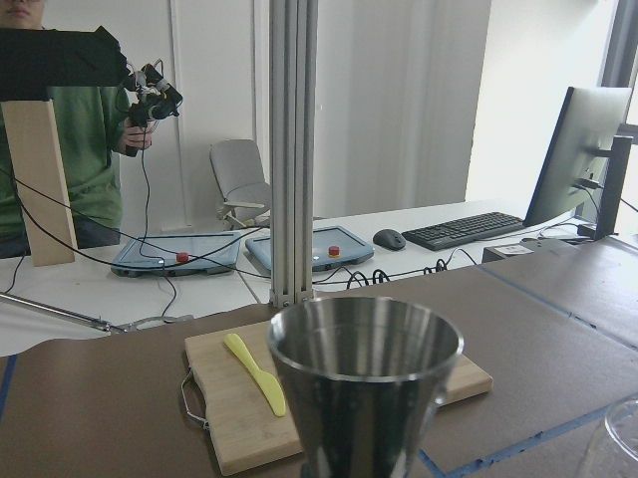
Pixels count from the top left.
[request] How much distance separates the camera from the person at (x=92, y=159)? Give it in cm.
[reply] Approx. 144.7 cm
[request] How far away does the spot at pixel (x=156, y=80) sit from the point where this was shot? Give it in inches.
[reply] Approx. 47.0 in
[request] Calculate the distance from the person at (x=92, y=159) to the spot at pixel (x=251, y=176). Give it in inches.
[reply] Approx. 44.1 in
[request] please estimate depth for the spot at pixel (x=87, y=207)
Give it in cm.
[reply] Approx. 143.7 cm
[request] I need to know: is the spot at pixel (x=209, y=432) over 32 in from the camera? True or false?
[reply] False
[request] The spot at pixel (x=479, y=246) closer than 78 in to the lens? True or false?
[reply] True
